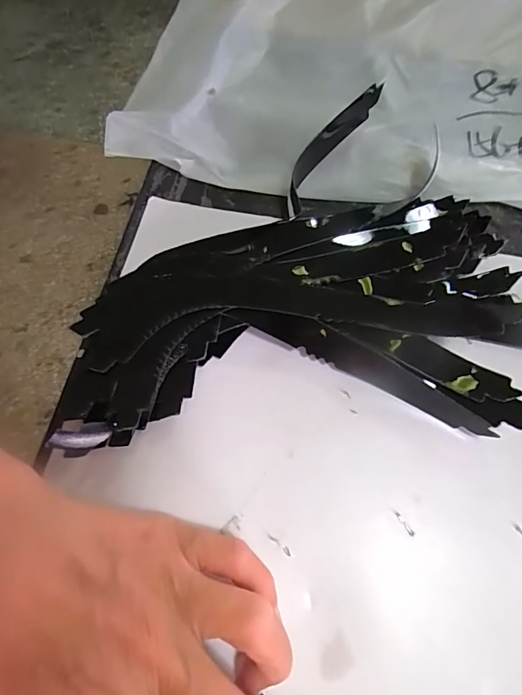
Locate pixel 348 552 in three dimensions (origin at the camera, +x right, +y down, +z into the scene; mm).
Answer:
(39, 93, 191)

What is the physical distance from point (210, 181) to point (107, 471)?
0.188 m

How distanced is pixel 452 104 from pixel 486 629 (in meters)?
0.314

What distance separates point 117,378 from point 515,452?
0.198 m

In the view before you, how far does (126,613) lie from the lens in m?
0.148

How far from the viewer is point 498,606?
18.3cm

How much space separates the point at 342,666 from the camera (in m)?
0.175

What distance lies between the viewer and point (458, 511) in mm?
197

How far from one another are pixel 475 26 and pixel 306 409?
32.6 centimetres

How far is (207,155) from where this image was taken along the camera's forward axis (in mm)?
276

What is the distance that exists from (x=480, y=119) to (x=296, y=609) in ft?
1.054

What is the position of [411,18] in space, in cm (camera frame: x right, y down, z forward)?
(11.3, -24.8, 31.6)

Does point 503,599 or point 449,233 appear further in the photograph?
point 449,233

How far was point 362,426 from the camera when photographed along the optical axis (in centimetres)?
21.1

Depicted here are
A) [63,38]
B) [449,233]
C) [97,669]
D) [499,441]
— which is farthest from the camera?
[63,38]

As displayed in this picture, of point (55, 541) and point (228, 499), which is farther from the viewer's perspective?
point (228, 499)

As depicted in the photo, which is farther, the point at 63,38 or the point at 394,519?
the point at 63,38

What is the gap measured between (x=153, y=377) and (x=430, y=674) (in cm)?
17.5

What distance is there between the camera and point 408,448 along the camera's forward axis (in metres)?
0.206

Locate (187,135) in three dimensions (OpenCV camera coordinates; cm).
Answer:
(-4.7, -13.6, 27.1)

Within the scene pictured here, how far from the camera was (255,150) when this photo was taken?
0.281m

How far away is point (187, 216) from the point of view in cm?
26.2

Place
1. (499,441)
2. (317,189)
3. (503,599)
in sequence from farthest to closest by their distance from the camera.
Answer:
(317,189) > (499,441) > (503,599)
